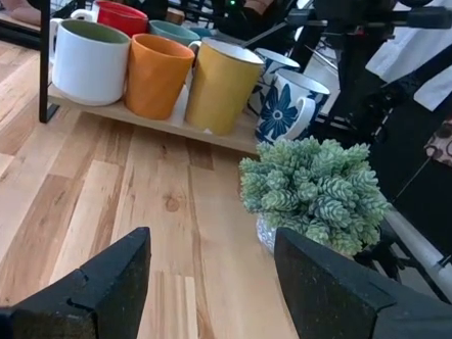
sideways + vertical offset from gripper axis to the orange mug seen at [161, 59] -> 4.5 cm to the left; 6.3 cm up
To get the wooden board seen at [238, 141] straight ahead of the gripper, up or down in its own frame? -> Down
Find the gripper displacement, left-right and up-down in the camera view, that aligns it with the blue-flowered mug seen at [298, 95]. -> 14.3 cm to the right; 1.7 cm up
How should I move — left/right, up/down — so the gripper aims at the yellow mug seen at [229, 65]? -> 4.4 cm to the right; 5.5 cm up
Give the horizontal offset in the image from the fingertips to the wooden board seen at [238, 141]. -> 6.9 cm to the right
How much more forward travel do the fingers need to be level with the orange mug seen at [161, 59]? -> About 35.7 cm
